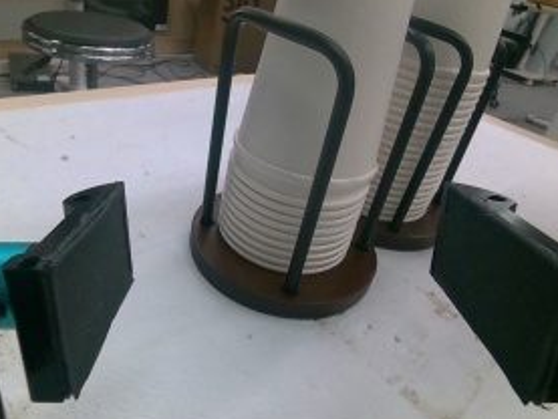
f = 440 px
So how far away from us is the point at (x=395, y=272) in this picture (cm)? Around 26.7 centimeters
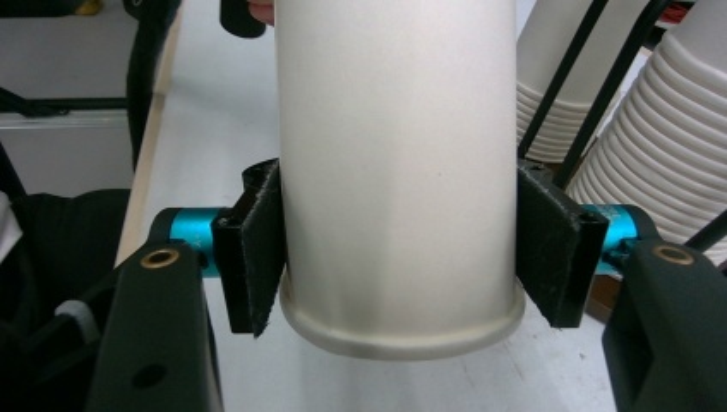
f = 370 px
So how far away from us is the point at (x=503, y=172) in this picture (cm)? Around 8.6 centimeters
